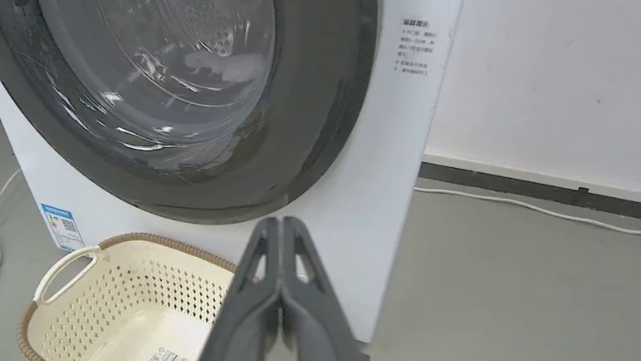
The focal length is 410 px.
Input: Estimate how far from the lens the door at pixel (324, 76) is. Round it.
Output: 36 cm.
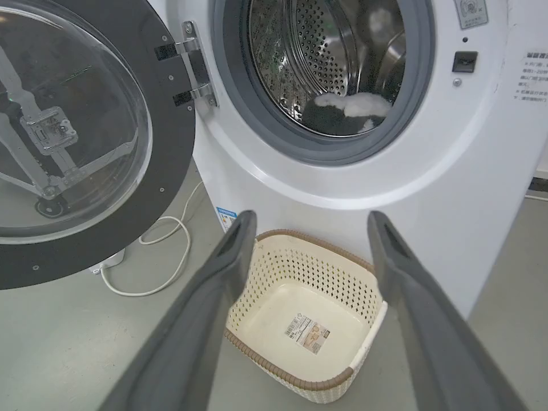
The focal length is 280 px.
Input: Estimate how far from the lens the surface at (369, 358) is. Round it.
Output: 51 cm.
